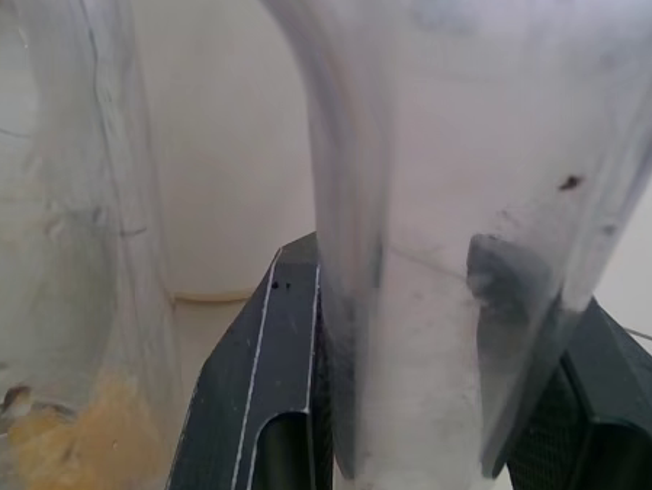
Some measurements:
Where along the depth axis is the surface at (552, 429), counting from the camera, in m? 0.067 meters.
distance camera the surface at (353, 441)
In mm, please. 74 millimeters.
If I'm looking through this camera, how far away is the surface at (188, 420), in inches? 2.4 inches.
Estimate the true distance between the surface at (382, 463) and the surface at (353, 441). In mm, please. 5 millimeters.
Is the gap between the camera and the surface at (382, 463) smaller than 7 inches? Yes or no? Yes.
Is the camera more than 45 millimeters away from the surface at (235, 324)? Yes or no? Yes.
